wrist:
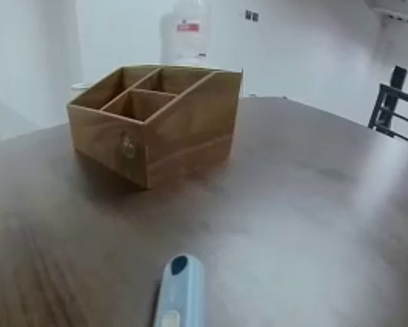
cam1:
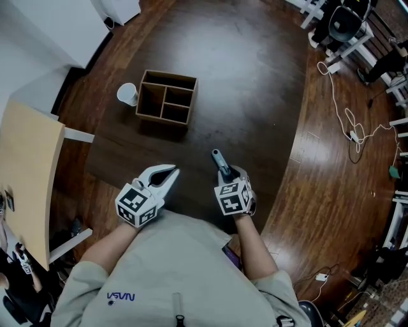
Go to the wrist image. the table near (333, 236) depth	18.3 cm
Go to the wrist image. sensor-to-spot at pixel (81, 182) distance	21.7 cm
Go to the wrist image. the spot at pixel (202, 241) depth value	15.9 cm
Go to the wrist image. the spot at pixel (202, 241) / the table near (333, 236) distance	11.5 cm
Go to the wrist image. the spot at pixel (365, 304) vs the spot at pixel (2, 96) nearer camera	The spot at pixel (365, 304)
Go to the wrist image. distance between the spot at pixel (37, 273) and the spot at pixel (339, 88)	458.7 cm
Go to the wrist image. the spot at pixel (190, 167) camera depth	24.4 cm
